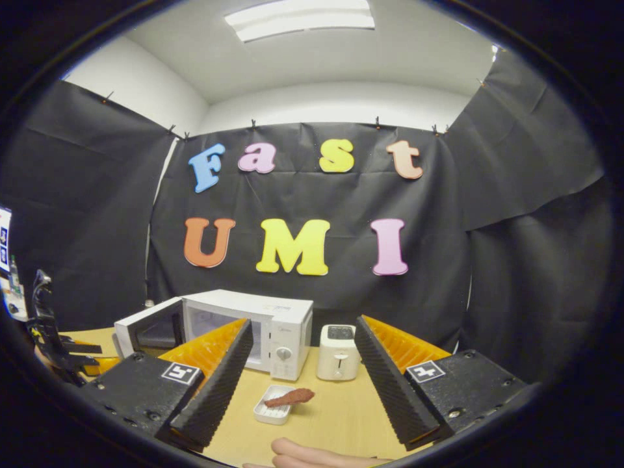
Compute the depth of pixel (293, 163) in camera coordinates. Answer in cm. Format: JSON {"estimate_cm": 112.9}
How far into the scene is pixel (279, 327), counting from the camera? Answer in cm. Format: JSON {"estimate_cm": 49.4}
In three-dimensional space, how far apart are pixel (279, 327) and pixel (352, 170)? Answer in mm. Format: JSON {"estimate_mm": 942}
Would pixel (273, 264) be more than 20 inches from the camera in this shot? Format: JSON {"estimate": true}
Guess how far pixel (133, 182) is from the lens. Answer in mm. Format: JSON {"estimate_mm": 939}
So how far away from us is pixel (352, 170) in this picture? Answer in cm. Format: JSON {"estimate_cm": 107.5}
